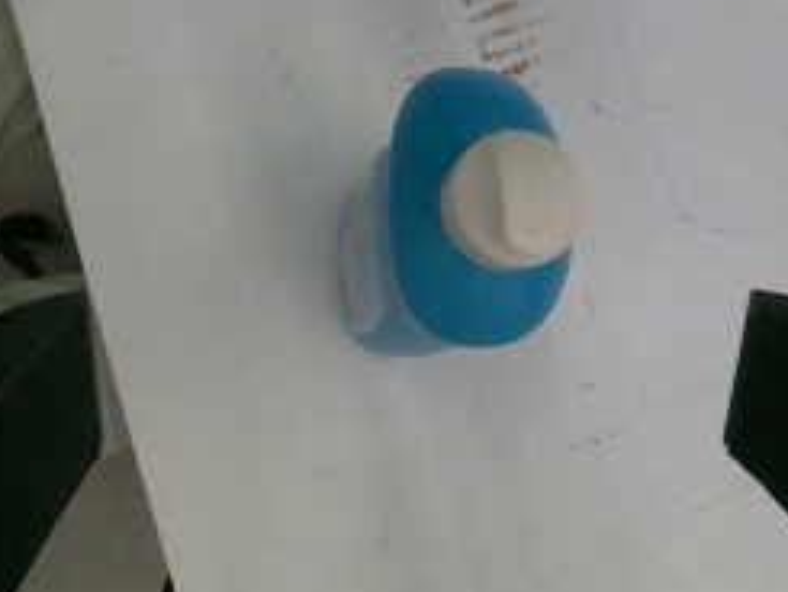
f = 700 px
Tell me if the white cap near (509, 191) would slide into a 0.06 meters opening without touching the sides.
yep
